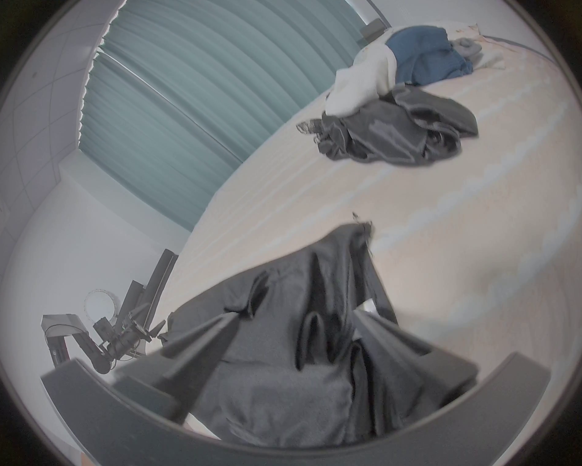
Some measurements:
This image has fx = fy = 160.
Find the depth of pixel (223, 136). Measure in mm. Approx. 1369 mm.
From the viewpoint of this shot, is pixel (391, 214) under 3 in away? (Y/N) N.
